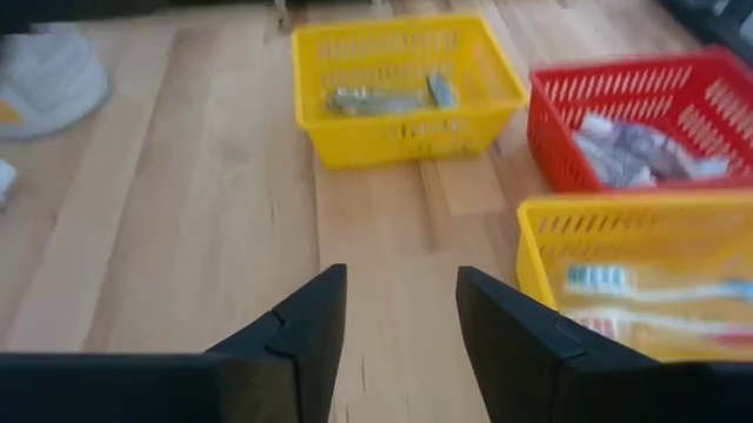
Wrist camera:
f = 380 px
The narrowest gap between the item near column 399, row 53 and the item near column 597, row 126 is 6.3 cm.
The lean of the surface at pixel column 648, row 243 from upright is 13 degrees.
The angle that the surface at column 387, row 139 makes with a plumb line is 7 degrees.
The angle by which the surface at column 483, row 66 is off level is 79 degrees.
